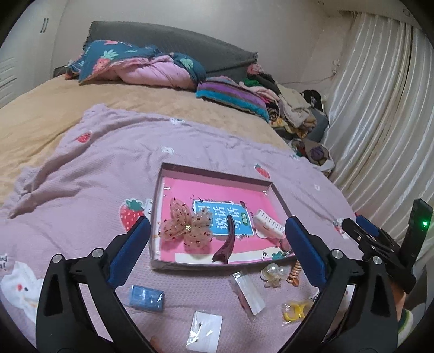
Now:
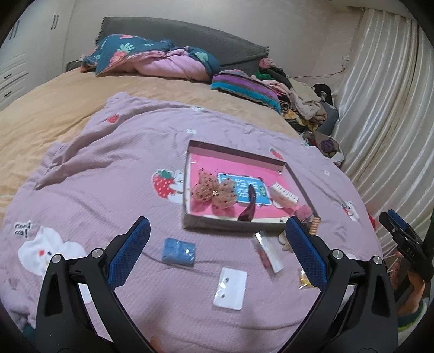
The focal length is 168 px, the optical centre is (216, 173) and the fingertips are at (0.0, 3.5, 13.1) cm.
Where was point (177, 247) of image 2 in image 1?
[143, 295]
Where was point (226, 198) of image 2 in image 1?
[198, 238]
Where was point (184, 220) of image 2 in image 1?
[151, 263]
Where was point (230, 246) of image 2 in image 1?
[203, 288]
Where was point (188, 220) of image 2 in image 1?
[156, 263]
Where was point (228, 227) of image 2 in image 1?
[201, 269]
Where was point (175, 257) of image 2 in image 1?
[141, 305]
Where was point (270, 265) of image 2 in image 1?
[249, 307]
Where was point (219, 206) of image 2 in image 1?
[190, 245]
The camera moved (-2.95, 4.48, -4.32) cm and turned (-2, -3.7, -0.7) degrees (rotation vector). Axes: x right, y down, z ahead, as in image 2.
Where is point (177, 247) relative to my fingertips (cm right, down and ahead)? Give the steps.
Same point in image 1: (143, 295)
Lens distortion: too large to triangulate
Depth by eye ≈ 20.7 cm
Right of the camera ≈ -5.4 cm
Down from the camera ≈ 10.1 cm
Offset = (right, down, depth) - fingertips = (-5.4, 10.1, 20.7) - (0.0, 3.5, 13.1) = (-5.4, 6.6, 7.6) cm
Would closing now pinch that exact spot? no
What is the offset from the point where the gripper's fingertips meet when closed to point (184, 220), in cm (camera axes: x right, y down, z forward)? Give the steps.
Same point in image 1: (151, 263)
Lens distortion: too large to triangulate
Depth by eye ≈ 24.8 cm
Right of the camera ≈ -5.0 cm
Down from the camera ≈ 7.3 cm
Offset = (right, down, depth) - fingertips = (-5.0, 7.3, 24.8) - (0.0, 3.5, 13.1) = (-5.0, 3.8, 11.7) cm
Would closing now pinch that exact spot? no
